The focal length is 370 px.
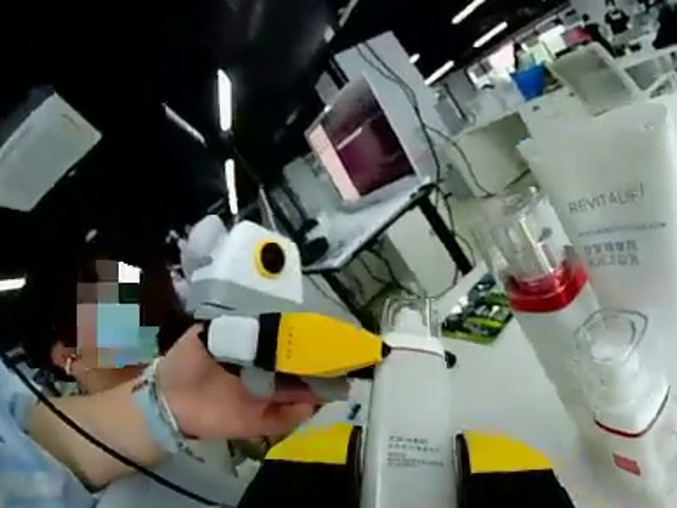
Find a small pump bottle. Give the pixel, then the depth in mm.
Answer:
[629,398], 93 mm

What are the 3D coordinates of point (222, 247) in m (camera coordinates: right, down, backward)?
(-0.079, -0.005, -0.243)

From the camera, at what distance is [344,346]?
0.472ft

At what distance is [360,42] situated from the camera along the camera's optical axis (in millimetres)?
4054

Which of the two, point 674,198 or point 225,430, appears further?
point 225,430

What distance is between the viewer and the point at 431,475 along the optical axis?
85mm

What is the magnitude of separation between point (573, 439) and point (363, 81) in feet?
2.146

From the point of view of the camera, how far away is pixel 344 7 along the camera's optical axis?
3.279m

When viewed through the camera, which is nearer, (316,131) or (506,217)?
(506,217)

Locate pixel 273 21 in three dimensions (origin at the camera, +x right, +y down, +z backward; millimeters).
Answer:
(-148, -444, -608)

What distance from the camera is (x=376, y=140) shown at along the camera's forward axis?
0.713 meters

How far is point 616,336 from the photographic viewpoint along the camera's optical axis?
0.096 metres

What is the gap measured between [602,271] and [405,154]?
1.920 ft

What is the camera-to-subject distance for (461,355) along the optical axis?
0.363 metres

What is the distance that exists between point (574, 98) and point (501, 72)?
272.5 centimetres

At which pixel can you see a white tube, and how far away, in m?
(629, 243), 0.095 m

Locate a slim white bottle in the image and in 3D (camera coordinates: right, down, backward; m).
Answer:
[409, 461], at (0.017, 0.058, -0.089)

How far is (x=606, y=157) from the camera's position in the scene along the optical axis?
9.1 cm

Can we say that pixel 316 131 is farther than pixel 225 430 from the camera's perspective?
Yes

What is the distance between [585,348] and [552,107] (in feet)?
8.976

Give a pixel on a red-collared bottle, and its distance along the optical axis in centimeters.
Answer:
(540, 281), 14.3 centimeters
